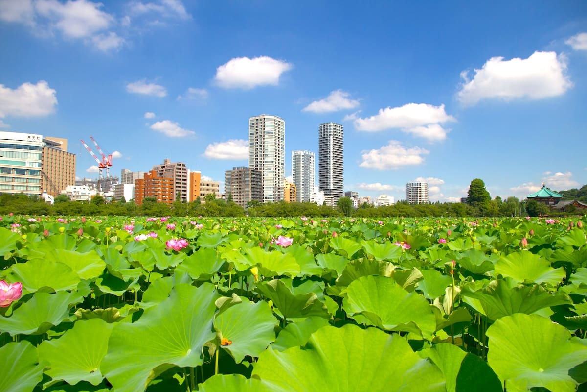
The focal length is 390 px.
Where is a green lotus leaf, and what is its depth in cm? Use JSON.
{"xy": [510, 299], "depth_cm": 183.9}
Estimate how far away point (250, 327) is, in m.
1.826
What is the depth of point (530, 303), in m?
1.839
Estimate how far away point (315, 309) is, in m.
1.842
